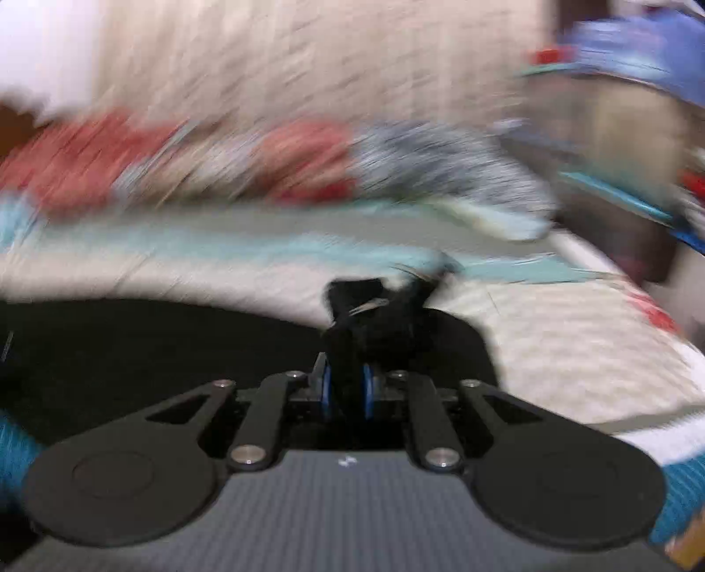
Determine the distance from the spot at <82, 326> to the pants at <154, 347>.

Roughly 4.9 inches.

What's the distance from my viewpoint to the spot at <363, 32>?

About 41.4 inches.

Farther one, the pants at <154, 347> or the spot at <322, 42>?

The spot at <322, 42> is further away.

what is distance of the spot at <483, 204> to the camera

26.7 inches, roughly.

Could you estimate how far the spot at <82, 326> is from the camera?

Its depth is about 11.4 inches.

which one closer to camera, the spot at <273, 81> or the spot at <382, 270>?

That's the spot at <382, 270>.

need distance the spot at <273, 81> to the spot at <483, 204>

Estimated: 41.2 inches.

